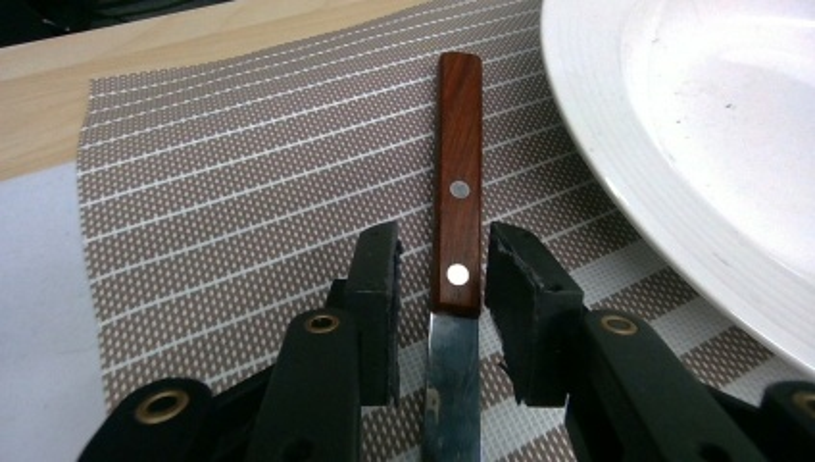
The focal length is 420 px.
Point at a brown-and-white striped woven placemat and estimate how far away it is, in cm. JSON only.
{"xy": [256, 153], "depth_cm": 13.7}
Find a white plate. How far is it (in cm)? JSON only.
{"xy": [683, 74], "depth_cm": 15.7}
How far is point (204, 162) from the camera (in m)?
0.134
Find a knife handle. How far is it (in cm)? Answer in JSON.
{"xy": [456, 235], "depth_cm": 10.0}
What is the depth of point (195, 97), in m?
0.153
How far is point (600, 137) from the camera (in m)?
0.104
